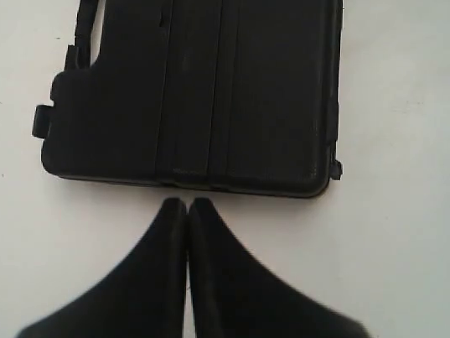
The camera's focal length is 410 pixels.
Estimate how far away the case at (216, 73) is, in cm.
30.4
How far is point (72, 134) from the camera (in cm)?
31.5
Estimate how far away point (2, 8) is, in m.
0.44
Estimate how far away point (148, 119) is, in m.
0.30
